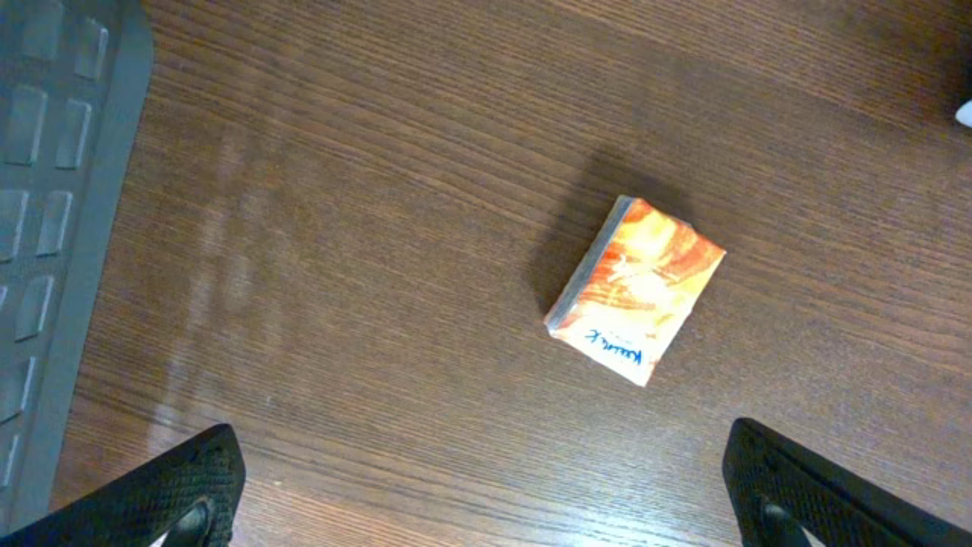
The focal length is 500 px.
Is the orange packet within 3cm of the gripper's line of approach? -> No.
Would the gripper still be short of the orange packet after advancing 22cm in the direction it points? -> No.
